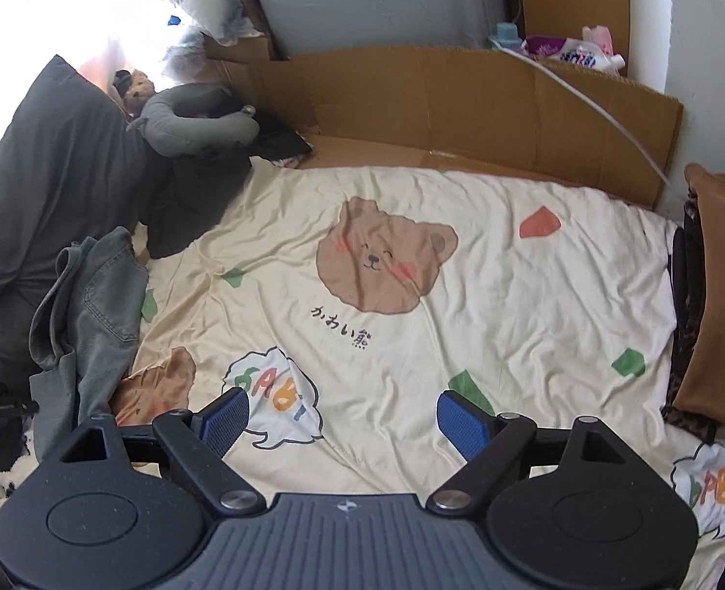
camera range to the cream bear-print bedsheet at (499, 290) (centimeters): 44.7
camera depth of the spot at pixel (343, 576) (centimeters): 3.9
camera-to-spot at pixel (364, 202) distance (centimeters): 59.8
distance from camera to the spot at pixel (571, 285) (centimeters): 42.3
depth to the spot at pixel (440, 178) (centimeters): 59.5
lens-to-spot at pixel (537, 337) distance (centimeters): 39.8
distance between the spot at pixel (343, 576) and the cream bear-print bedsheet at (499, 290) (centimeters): 44.8
